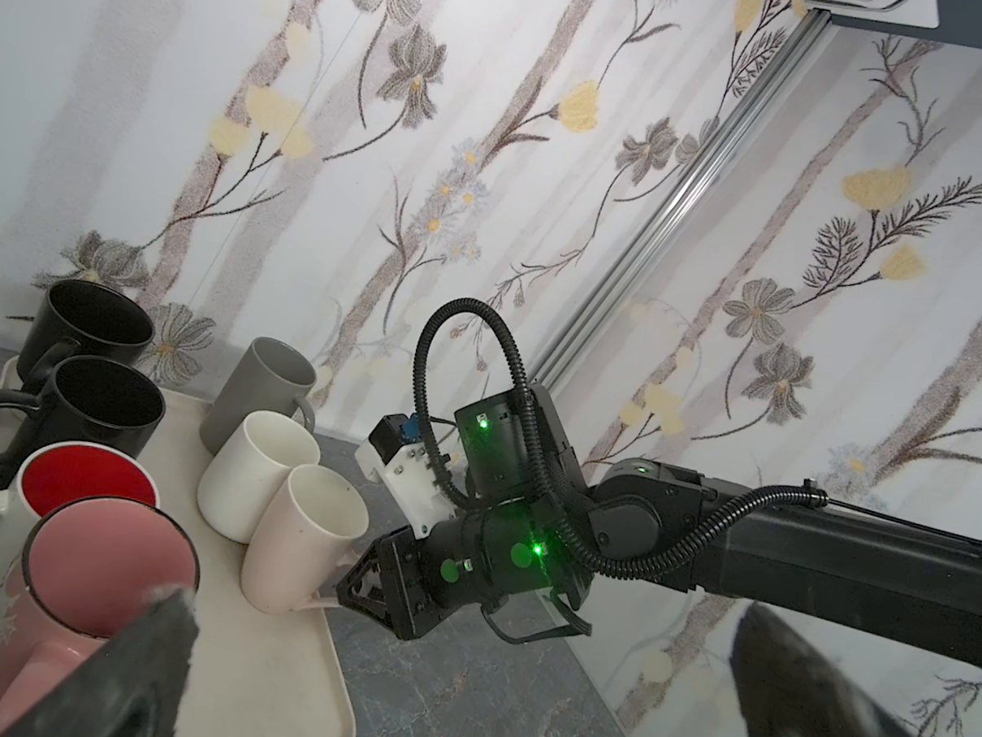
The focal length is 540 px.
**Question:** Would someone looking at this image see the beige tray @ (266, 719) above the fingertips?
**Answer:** nope

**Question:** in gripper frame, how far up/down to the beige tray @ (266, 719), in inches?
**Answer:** 13.2 in down

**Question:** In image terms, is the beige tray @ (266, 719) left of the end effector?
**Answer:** yep

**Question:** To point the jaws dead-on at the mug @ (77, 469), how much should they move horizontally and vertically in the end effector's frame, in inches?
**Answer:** 10.4 in to the left, then 6.7 in down

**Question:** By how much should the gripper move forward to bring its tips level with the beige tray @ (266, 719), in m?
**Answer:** around 0.172 m

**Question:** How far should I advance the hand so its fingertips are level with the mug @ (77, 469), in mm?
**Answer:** around 235 mm

